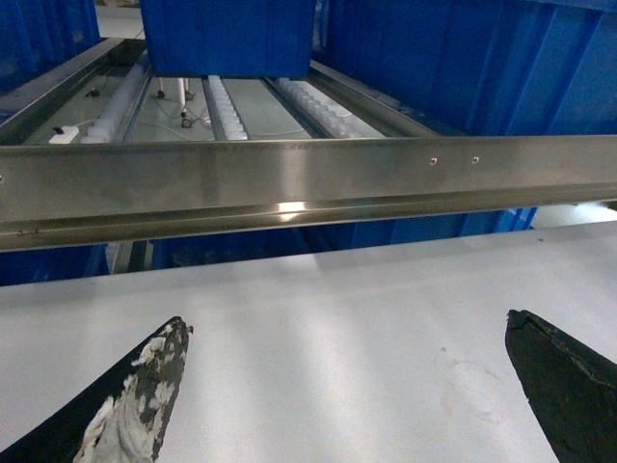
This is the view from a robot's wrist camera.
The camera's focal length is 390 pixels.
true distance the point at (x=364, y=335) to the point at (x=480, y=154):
24.4 centimeters
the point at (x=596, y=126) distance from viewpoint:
51.7 centimeters
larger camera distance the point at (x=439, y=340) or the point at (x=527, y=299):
The point at (x=527, y=299)
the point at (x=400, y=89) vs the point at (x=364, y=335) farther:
The point at (x=400, y=89)
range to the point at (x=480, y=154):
44.4 centimeters
